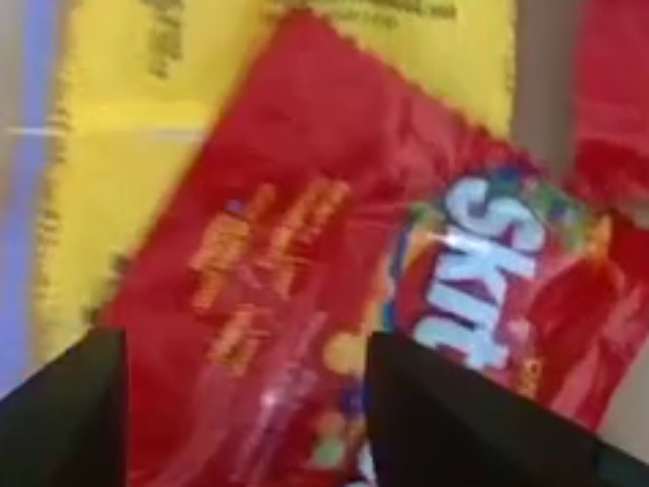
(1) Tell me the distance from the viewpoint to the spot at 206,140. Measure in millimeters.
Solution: 126 millimeters
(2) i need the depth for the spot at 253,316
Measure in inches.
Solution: 5 inches
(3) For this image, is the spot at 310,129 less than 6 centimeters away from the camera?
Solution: No
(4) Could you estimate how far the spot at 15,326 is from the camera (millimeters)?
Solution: 129 millimeters
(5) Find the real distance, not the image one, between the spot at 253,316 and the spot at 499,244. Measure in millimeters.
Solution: 36 millimeters
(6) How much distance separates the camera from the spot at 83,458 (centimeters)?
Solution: 7 centimeters
